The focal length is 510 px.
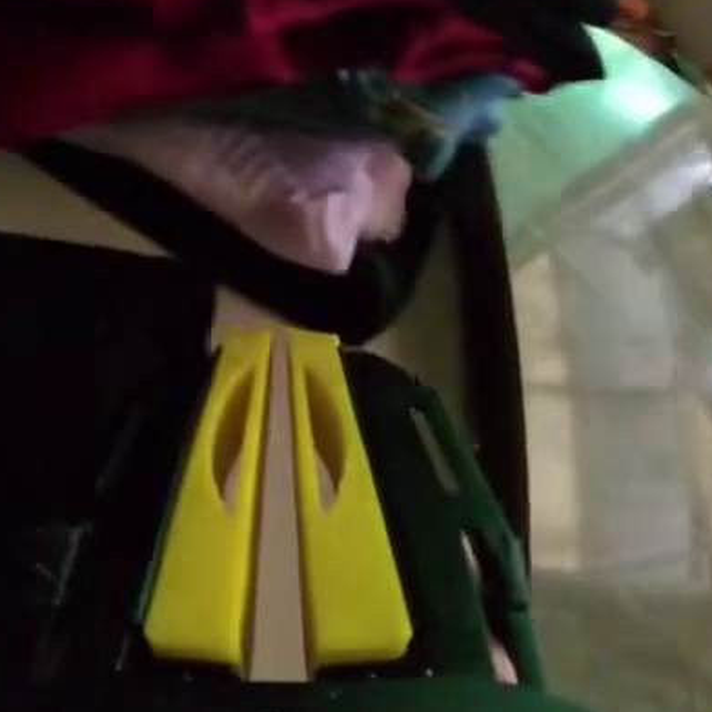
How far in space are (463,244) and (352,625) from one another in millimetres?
292

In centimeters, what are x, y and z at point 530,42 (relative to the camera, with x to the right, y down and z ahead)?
(7.3, -12.2, 17.7)

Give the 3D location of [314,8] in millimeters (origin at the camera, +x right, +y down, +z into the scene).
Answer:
(-9, -104, 133)

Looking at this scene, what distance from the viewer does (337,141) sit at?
261mm

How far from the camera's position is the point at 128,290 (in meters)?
0.243

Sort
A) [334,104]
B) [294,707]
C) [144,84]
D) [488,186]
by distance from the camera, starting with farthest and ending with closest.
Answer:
[488,186] → [334,104] → [144,84] → [294,707]

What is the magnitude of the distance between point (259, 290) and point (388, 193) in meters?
0.094

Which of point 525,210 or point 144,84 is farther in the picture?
point 525,210

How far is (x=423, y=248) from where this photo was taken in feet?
1.040

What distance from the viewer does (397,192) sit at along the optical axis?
0.295 metres

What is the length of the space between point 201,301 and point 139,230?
0.054 m

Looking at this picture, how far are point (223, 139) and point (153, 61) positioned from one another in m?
0.121

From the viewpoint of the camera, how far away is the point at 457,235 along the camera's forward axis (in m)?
0.332

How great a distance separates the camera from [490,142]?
0.303 meters

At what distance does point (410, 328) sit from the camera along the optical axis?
30.9 cm

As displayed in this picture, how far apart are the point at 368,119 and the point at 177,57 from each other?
0.341 feet

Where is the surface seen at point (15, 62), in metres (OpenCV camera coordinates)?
(-0.096, -0.086, 0.112)

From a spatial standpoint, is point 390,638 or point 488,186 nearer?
point 390,638

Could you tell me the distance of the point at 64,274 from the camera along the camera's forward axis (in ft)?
0.757

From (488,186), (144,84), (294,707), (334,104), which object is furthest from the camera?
(488,186)

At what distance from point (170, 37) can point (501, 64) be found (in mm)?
135

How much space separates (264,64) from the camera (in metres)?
0.141

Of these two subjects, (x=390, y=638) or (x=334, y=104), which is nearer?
(x=390, y=638)
